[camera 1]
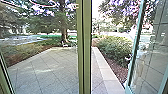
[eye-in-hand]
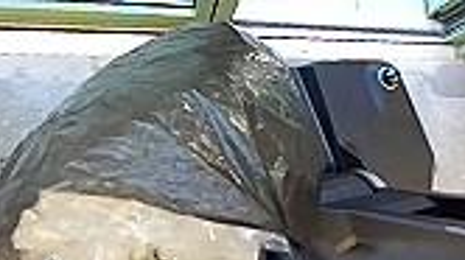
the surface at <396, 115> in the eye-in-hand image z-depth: 56.7 cm.
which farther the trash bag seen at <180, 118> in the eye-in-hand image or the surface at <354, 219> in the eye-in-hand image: The surface at <354, 219> in the eye-in-hand image.
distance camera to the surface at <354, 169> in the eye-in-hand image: 50.1 cm.
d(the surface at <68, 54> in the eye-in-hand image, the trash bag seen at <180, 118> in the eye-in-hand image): 74.4 cm.
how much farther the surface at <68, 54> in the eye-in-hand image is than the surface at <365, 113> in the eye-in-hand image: 16.6 cm.
